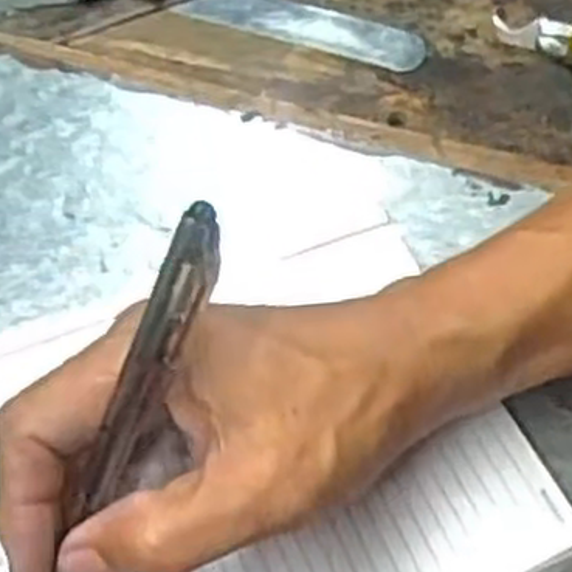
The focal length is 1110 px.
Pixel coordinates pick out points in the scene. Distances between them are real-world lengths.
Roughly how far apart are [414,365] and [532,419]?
8.8 cm

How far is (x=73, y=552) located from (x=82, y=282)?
143mm

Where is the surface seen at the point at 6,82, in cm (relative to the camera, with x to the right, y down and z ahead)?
(-12.2, -8.9, 47.6)

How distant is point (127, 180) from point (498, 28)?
0.645ft

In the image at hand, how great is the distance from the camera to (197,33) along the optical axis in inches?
20.88

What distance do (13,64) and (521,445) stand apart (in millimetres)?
271

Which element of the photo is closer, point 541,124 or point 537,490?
point 537,490

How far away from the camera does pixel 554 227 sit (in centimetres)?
33.6

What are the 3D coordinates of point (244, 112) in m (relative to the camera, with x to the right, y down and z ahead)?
(-0.018, -0.074, 0.469)

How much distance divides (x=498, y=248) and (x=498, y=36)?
0.218 metres

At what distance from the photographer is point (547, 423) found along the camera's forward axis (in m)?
0.386

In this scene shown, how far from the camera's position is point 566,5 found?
1.770 feet

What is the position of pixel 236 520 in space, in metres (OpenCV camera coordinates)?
(-0.013, 0.058, 0.288)

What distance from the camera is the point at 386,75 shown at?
515mm

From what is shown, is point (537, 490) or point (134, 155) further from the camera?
point (134, 155)

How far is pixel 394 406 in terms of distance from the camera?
12.33 inches

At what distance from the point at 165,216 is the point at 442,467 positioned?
150 mm

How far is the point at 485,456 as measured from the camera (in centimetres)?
36.7

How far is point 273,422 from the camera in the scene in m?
0.295

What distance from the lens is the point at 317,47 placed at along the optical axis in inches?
20.69
